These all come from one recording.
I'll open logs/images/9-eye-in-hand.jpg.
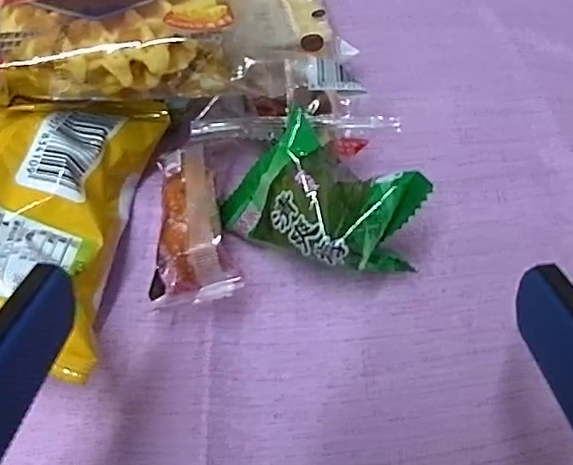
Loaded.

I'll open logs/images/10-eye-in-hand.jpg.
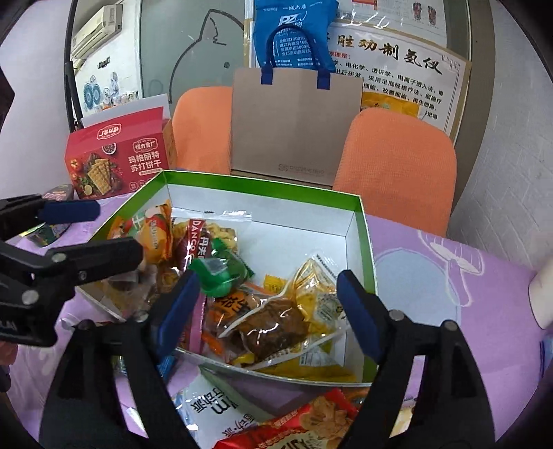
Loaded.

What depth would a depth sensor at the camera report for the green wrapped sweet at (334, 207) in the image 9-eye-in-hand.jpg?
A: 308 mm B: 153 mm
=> B
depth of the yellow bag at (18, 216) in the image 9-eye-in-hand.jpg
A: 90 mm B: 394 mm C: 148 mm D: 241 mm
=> C
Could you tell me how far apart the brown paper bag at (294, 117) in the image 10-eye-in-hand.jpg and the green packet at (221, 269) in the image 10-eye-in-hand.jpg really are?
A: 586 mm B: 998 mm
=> A
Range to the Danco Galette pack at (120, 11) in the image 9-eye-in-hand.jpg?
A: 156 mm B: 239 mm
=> A
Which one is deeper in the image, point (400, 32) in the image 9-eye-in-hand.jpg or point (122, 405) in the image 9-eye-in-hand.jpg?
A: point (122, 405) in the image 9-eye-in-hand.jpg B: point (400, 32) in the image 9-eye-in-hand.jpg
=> B
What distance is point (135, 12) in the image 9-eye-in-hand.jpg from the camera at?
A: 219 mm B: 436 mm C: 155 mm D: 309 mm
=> C
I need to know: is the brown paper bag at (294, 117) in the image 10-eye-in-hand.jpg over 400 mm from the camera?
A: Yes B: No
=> A
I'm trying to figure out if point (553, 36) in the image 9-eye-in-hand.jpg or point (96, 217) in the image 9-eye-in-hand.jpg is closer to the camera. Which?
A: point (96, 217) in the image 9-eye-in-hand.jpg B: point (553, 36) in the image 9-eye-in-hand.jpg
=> A
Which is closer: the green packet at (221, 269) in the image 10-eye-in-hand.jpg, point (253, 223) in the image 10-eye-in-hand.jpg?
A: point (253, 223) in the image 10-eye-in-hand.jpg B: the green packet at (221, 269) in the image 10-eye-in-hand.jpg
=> B
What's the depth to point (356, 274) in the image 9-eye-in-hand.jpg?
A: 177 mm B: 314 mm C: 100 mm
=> A
